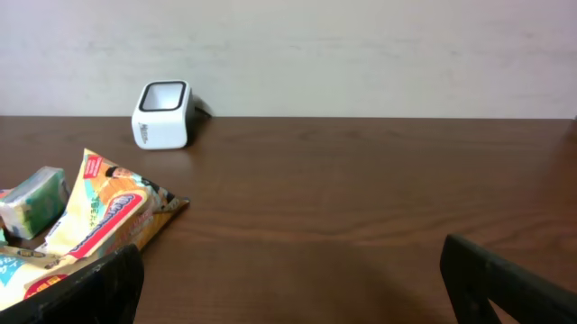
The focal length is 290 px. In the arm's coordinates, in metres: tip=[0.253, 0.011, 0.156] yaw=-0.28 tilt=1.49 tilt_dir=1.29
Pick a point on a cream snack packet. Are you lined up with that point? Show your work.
Cream snack packet: pixel (121, 207)
Where the gripper would land if lowered vertically: below the picture
Gap right in the picture ≈ -0.163 m
Gap up in the picture ≈ 0.159 m
Picture right, in the arm's axes = (cos(yaw), sin(yaw)) = (cos(-0.28), sin(-0.28)) = (0.961, -0.276)
Picture up, in the arm's axes = (-sin(yaw), cos(yaw)) = (0.276, 0.961)
Move = gap right × picture right + gap up × picture up = -0.163 × (0.961, -0.276) + 0.159 × (0.276, 0.961) = (-0.113, 0.198) m
New position = tip + move = (0.253, 0.011) + (-0.113, 0.198) = (0.140, 0.209) m
Distance to move = √((-0.113)² + 0.198²) = 0.228 m
Lined up (within 0.02 m)? 0.228 ≥ 0.02, so no
